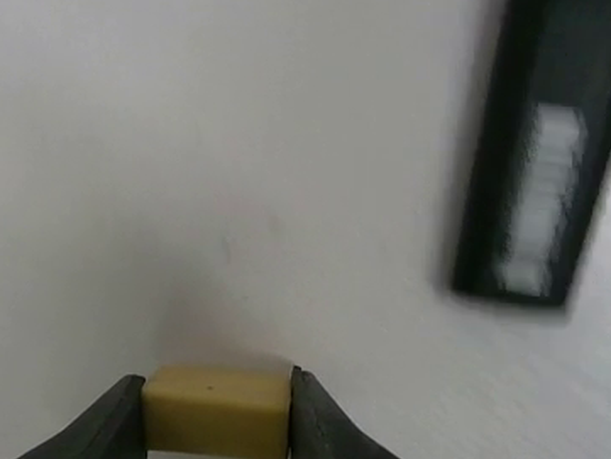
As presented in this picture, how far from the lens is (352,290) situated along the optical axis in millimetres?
147

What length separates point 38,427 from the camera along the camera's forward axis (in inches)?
6.09

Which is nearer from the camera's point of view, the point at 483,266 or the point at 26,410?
the point at 483,266

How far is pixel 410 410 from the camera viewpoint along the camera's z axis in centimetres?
14.6

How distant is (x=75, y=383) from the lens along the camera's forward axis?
15.4cm

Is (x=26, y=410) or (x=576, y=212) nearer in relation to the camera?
(x=576, y=212)

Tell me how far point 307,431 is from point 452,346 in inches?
1.96

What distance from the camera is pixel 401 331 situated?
0.146 metres

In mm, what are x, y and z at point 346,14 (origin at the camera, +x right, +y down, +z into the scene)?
(8, -45, 146)

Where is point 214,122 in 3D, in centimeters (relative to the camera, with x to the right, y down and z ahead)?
(-2.0, -2.3, 14.9)

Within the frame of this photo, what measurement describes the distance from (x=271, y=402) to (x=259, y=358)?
0.021 m

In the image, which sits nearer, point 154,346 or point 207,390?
point 207,390

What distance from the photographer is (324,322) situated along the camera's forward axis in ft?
0.485

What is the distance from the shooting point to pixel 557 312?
13.5 centimetres

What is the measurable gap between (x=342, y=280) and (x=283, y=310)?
0.015 meters

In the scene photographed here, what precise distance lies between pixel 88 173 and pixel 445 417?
9.7 centimetres

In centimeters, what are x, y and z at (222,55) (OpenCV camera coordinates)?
(-1.8, -3.8, 14.9)

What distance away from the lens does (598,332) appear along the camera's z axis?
0.142 metres

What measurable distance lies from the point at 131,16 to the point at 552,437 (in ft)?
0.425

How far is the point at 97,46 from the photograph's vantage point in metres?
0.151
